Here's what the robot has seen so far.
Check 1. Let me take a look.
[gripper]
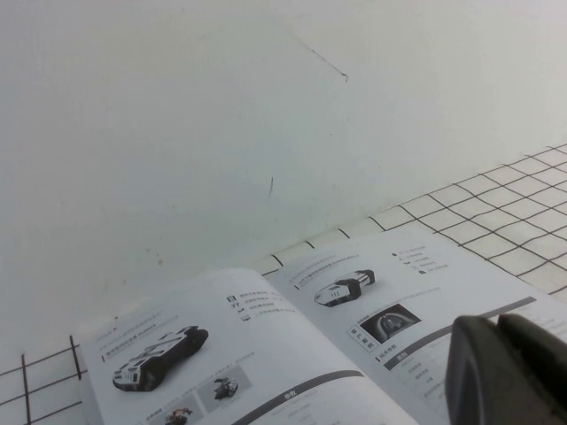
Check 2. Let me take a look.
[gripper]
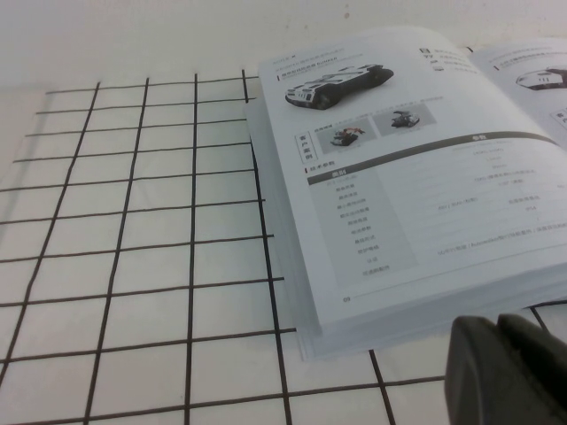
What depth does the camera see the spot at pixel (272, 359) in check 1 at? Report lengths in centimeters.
43.8 centimetres
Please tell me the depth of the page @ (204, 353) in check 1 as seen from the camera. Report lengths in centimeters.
45.8 centimetres
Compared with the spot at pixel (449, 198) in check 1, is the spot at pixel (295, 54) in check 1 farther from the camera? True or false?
false
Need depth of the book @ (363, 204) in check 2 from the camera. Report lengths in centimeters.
33.4 centimetres
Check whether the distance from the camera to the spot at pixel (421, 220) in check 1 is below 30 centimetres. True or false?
false
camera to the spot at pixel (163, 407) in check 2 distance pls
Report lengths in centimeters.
27.7 centimetres
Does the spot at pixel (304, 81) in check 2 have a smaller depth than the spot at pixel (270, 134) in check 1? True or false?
true
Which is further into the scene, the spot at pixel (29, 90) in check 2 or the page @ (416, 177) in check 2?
the spot at pixel (29, 90) in check 2
